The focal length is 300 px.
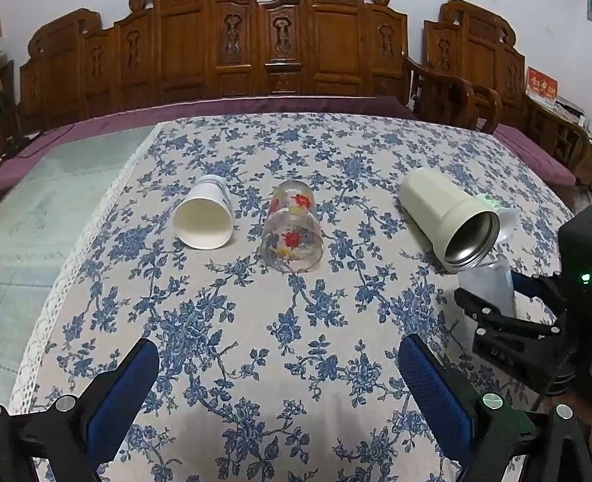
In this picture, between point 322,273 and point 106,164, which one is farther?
point 106,164

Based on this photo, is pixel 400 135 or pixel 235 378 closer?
pixel 235 378

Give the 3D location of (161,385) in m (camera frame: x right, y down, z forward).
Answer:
(-0.117, 0.126, 0.220)

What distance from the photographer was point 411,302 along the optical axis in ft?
0.986

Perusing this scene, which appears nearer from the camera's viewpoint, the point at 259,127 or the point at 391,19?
the point at 259,127

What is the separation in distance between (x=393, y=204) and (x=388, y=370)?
0.261 m

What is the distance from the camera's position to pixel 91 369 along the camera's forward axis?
0.218 metres

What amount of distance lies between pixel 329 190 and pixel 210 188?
0.614 ft

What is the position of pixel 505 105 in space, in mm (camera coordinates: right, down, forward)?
(1204, -780, 1262)

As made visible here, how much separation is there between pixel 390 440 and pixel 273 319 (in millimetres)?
158

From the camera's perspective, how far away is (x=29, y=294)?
0.910 ft

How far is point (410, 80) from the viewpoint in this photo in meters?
1.196

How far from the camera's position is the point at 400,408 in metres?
0.216

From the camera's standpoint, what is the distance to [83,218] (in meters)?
0.394

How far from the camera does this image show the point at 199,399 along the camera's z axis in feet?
0.708

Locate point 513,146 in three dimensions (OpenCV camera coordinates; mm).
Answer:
(905, -398, 954)

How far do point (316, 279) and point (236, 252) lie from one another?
0.099 m

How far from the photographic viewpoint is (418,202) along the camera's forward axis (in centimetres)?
35.6

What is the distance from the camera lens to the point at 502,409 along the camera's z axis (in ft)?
0.198

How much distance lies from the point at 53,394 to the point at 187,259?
22.2 centimetres

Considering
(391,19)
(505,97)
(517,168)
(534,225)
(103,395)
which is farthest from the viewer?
(505,97)

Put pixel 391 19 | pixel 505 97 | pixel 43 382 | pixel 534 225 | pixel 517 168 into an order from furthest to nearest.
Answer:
pixel 505 97
pixel 391 19
pixel 517 168
pixel 534 225
pixel 43 382

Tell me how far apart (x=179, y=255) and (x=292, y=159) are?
0.278 m
